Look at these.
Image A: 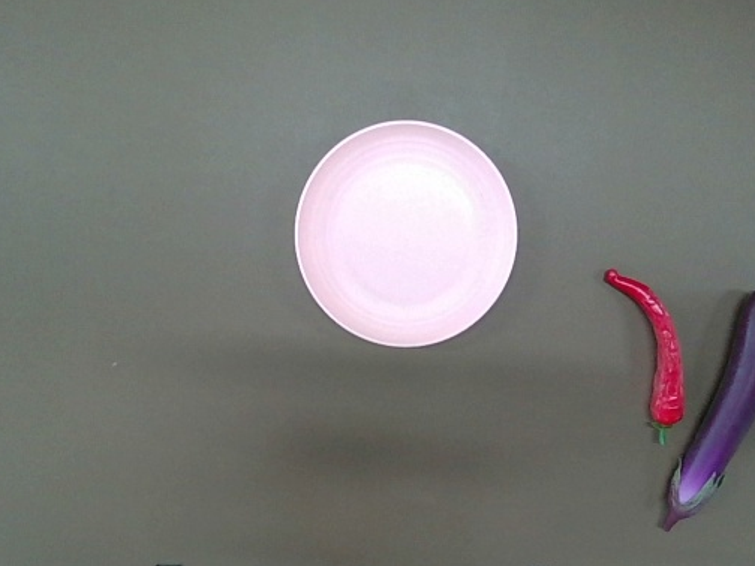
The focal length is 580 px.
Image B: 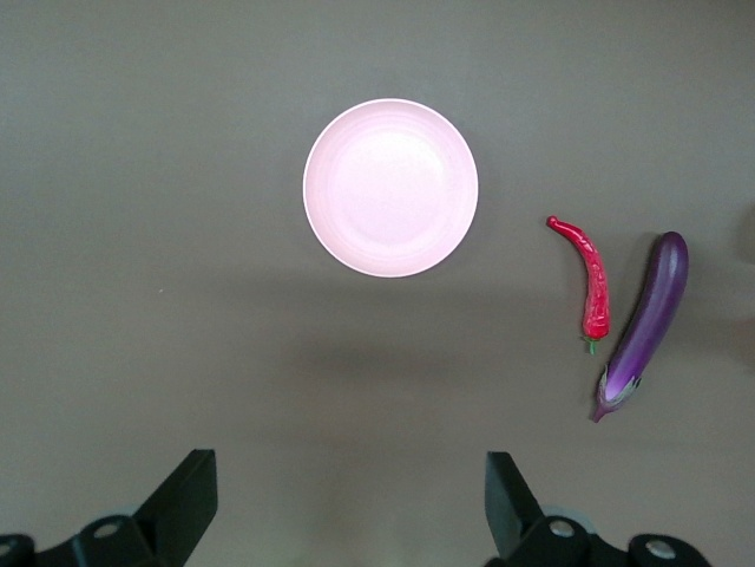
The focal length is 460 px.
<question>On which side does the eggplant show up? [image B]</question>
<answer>right</answer>
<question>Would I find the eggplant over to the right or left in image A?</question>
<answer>right</answer>
